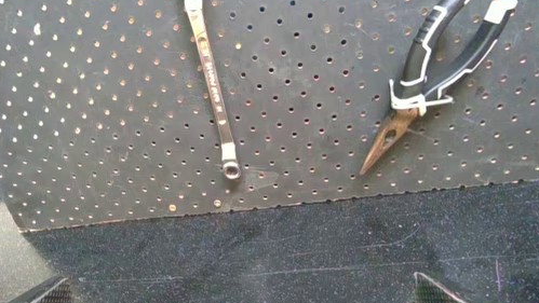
Q1. Which of these is closer to the viewer: the pliers @ (418, 62) or the pegboard @ (58, 113)?
A1. the pliers

Q2. How far away from the viewer does the spot at (530, 175) sit?
A2. 355 mm

Q3. Camera distance of the wrench @ (210, 70)?
A3. 309 mm

Q4. depth of the spot at (31, 98)
A4. 334 mm

